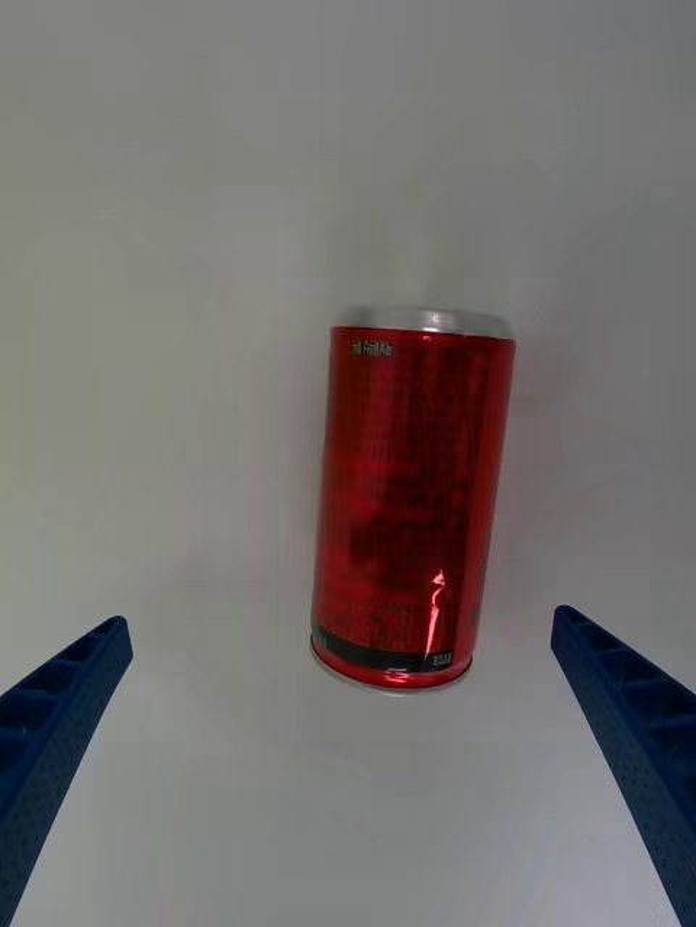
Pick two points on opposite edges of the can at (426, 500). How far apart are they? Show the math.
Physical size ≈ 4.8 cm
Opposite edges: (321, 490), (493, 507)
Size in the image = √((493 - 321)² + (507 - 490)²) = 173 px
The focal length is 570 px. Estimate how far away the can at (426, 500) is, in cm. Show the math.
Distance from the camera = focal length · physical size / size in the image = 570 · 4.8 / 173 = 15.8 cm
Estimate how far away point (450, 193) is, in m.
0.18
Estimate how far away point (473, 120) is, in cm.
17.0
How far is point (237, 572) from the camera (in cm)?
22.2
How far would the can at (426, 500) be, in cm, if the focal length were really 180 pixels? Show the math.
Distance from the camera = focal length · physical size / size in the image = 180 · 4.8 / 173 = 5.0 cm
